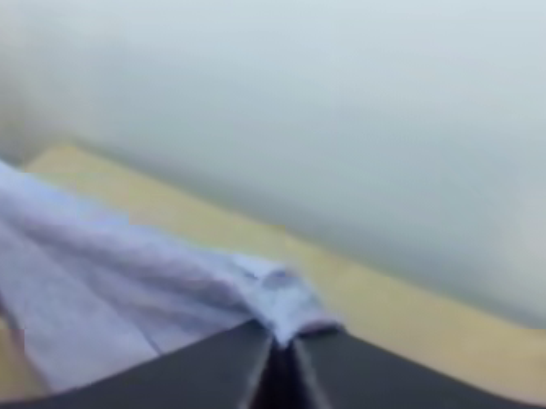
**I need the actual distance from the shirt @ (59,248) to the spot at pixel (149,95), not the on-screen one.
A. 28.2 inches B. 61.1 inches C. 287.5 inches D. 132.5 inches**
A

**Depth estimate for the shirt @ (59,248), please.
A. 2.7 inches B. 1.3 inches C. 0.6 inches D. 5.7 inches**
D

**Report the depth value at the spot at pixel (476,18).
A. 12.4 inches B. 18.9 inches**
B

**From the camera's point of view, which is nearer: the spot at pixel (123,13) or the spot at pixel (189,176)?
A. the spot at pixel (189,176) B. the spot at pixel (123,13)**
B

